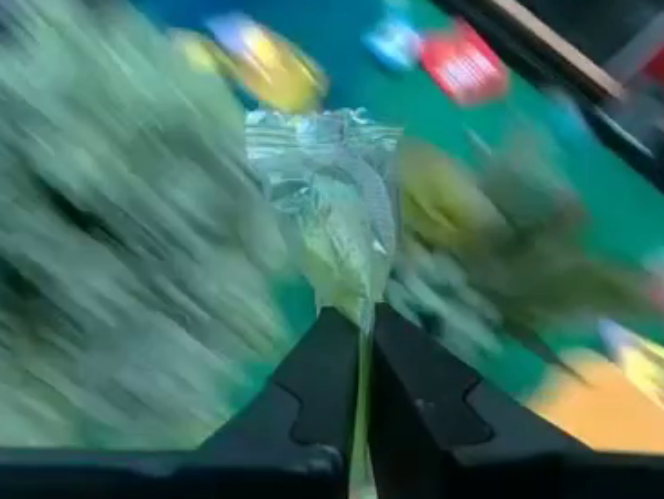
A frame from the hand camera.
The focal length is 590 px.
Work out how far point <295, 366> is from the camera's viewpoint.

approx. 78 mm

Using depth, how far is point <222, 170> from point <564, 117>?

approx. 486 mm

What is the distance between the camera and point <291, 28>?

approx. 441 mm

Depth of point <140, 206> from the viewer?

approx. 140 mm

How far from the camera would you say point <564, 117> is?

approx. 561 mm

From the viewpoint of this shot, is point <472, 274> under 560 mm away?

yes

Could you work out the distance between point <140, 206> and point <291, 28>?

approx. 341 mm

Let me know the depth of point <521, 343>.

approx. 278 mm

